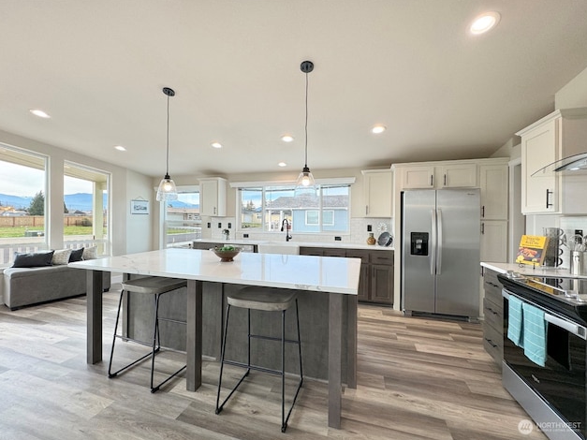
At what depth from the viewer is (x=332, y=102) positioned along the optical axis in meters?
2.58

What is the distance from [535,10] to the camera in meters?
1.51

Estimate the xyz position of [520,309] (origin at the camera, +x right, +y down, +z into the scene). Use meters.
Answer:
(1.50, 0.59, 1.68)

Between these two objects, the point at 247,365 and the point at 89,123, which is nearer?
the point at 247,365

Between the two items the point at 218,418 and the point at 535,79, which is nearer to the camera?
the point at 218,418

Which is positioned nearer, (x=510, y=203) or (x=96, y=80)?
(x=96, y=80)

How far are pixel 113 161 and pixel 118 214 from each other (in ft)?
3.61

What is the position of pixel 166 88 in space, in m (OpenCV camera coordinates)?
(-1.23, -1.28, 2.45)

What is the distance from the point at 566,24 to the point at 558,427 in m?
2.41

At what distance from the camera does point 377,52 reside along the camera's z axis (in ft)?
6.20

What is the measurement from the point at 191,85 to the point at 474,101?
2.73 m

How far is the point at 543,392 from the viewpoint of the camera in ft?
5.04

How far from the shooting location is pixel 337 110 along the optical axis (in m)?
2.73

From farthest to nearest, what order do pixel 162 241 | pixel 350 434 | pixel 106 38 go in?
pixel 162 241 > pixel 106 38 > pixel 350 434

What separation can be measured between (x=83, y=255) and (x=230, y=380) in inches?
149

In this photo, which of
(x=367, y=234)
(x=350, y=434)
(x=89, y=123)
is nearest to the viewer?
(x=350, y=434)

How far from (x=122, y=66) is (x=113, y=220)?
398 cm

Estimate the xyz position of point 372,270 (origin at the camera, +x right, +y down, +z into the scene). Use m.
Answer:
(1.24, 0.79, 3.99)

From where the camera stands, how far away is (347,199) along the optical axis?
488 cm

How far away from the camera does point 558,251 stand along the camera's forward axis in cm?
221

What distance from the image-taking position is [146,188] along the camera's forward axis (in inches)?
233

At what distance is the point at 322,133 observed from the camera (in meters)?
3.34

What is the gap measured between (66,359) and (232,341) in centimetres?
150
